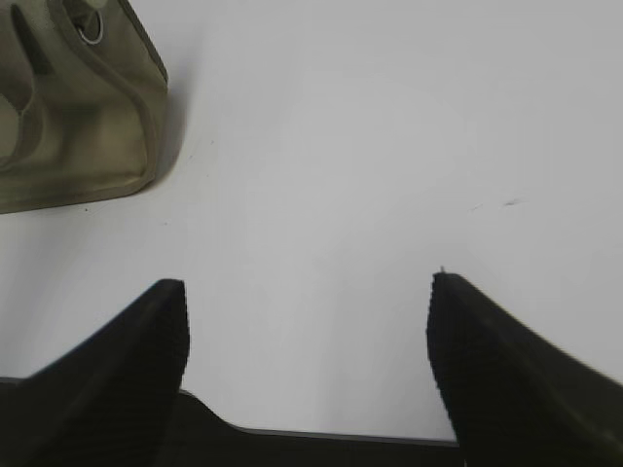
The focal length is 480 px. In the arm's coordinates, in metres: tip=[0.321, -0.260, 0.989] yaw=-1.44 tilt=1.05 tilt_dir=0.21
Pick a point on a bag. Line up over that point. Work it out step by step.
Bag: pixel (83, 73)
Where the gripper would land: (358, 460)
Gap right in the picture ≈ -0.187 m
Gap up in the picture ≈ 0.261 m
Picture right, in the arm's axes = (cos(yaw), sin(yaw)) = (cos(-1.44), sin(-1.44)) = (0.130, -0.991)
Picture up, in the arm's axes = (-sin(yaw), cos(yaw)) = (0.991, 0.130)
Move = gap right × picture right + gap up × picture up = -0.187 × (0.130, -0.991) + 0.261 × (0.991, 0.130) = (0.234, 0.219) m
New position = tip + move = (0.321, -0.260) + (0.234, 0.219) = (0.555, -0.041) m
Distance to move = √(0.234² + 0.219²) = 0.320 m
Lined up already (within 0.02 m)? 0.320 ≥ 0.02, so no
